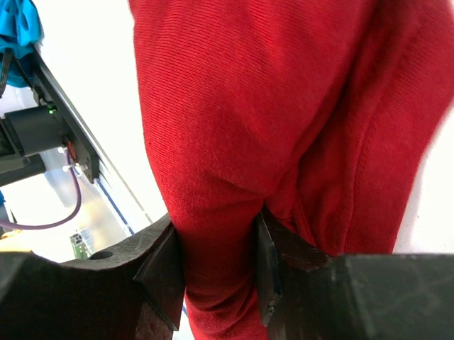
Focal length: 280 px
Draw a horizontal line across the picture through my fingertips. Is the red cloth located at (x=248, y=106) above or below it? Above.
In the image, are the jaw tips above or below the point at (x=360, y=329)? Above.
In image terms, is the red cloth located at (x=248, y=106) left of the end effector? No.
